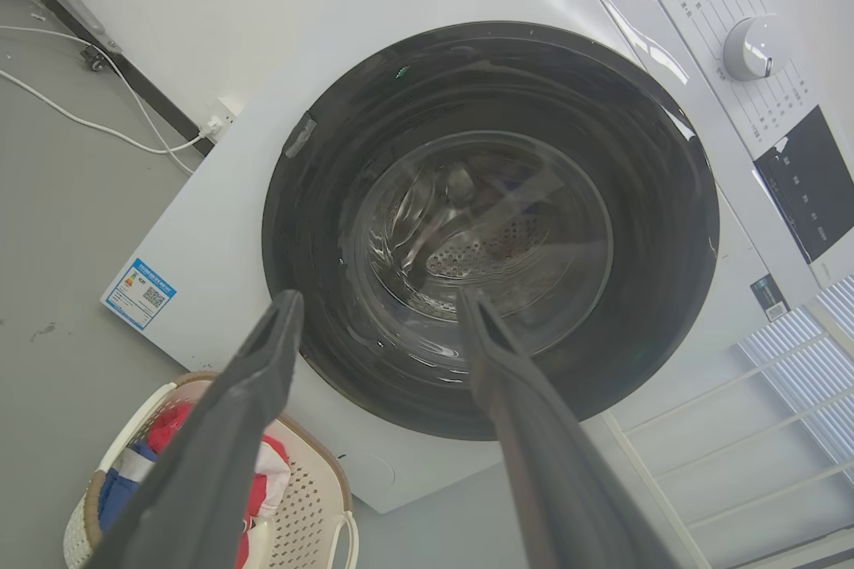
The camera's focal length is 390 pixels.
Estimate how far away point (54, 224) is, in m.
0.620
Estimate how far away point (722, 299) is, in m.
0.453
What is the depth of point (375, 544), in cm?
71.3
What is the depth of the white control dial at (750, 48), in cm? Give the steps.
Physical size ≈ 5.4 cm
Opposite edges: (723, 54), (782, 42)
Apparent size = √((782 - 723)² + (54 - 42)²) = 60 px
Distance = focal length × physical size / apparent size = 390 × 5.4 / 60 = 35.1 cm
